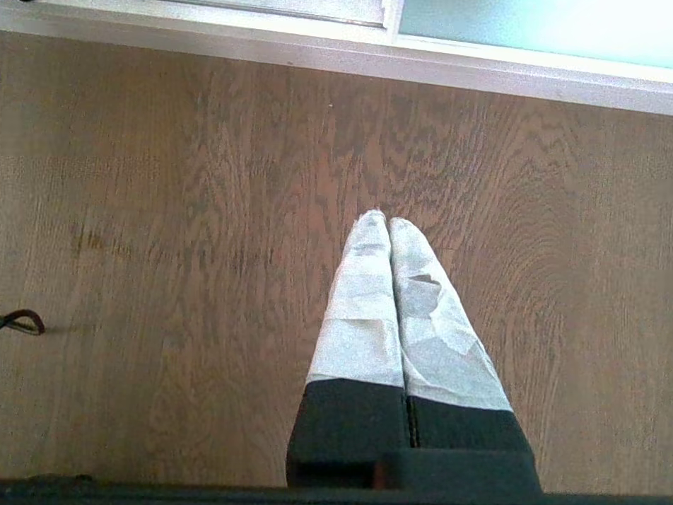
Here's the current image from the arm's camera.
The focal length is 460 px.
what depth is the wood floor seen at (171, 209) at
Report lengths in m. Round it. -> It's 0.60 m away.
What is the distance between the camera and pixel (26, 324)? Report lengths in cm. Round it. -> Close to 59 cm.
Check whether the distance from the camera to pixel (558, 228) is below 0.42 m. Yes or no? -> No
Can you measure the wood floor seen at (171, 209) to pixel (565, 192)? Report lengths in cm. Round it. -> 52 cm
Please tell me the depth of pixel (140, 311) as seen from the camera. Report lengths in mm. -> Maybe 590 mm.
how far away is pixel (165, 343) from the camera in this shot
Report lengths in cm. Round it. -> Depth: 59 cm.
